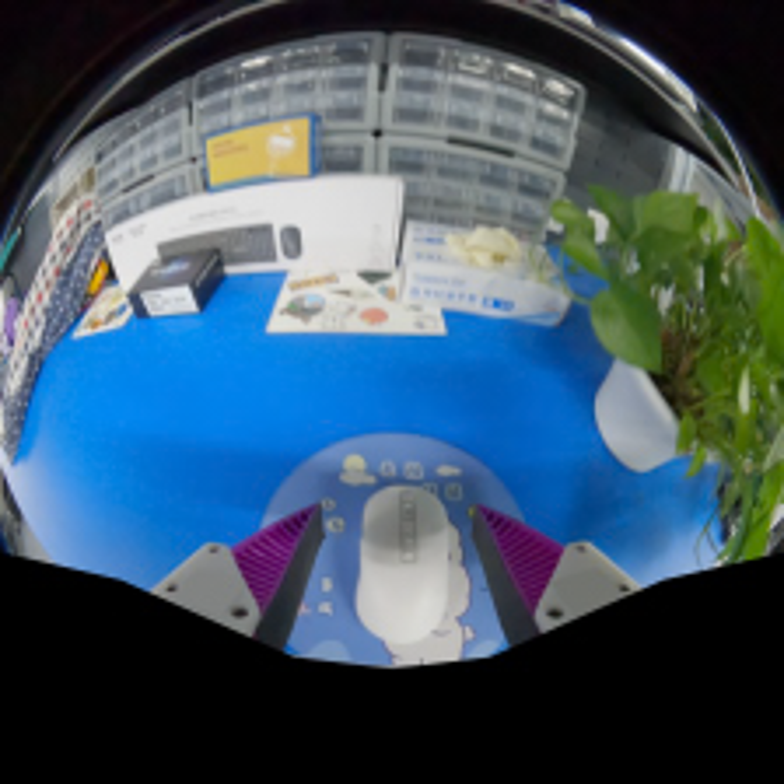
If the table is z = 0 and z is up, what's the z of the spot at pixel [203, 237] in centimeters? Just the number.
7.5
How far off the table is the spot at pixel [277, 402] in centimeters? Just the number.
0.0
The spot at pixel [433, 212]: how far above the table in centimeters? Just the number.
7.4
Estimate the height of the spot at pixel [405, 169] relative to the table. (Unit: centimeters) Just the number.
14.1
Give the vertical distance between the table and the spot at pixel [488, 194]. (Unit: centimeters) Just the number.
12.0
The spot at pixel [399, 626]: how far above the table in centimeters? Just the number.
3.3
